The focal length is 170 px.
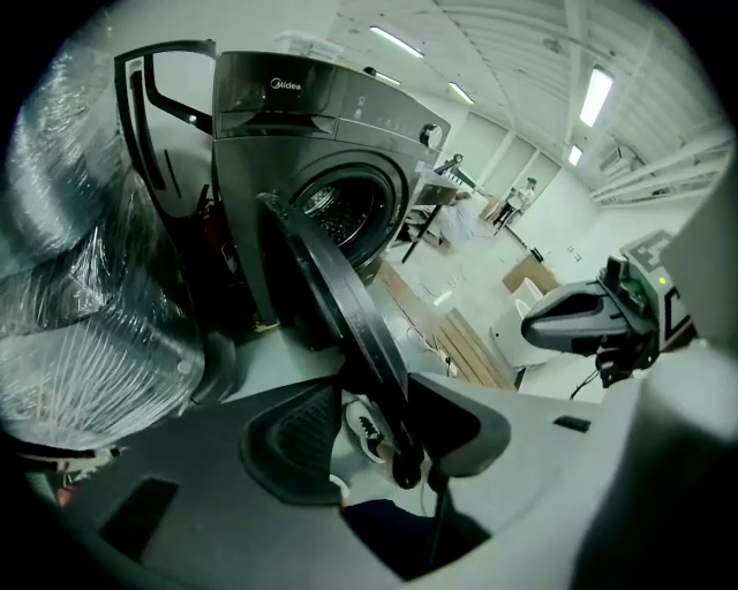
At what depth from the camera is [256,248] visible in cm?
36.0

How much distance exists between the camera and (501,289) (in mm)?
2191

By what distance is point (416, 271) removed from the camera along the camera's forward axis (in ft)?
5.592

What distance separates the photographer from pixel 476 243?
9.010 feet

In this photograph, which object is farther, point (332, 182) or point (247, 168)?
point (332, 182)

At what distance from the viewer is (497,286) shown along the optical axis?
219.9 cm

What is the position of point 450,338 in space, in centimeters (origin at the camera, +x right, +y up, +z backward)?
(55.4, -33.0, -113.8)

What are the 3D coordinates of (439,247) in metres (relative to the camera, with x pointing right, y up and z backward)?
(0.899, 0.583, -2.158)

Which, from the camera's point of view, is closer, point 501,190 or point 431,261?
point 431,261

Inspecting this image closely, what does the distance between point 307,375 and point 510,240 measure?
18.027 feet

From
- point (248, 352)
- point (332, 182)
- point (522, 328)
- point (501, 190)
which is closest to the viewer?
point (522, 328)

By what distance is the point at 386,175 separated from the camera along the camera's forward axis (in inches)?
16.46

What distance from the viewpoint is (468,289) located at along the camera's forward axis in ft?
6.143

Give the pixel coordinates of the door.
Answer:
[336, 289]

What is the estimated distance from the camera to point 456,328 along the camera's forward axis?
132.9 centimetres

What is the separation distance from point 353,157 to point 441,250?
6.724 ft

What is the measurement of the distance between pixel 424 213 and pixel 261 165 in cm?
249.1

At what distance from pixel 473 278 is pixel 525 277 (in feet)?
3.039
